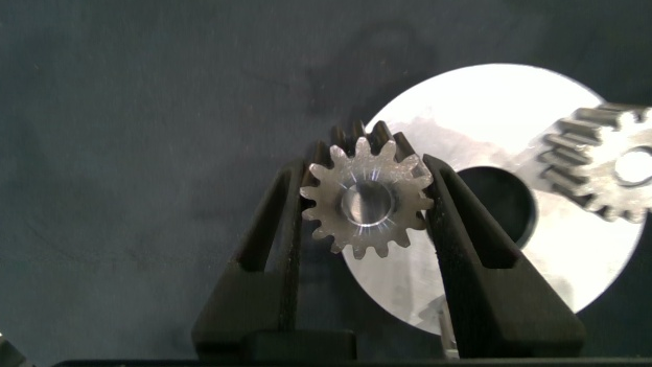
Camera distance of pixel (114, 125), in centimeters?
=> I'd say 19 cm.
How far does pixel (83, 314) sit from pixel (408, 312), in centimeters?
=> They're about 22 cm apart.
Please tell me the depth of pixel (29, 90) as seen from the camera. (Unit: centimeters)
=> About 19 cm.
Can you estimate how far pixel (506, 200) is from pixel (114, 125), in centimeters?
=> Roughly 21 cm.
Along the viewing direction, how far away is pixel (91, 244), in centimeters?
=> 21 cm.
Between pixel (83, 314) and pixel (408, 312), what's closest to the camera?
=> Pretty sure it's pixel (408, 312).
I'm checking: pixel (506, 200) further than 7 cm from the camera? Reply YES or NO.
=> YES
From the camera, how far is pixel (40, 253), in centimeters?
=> Estimated at 22 cm.
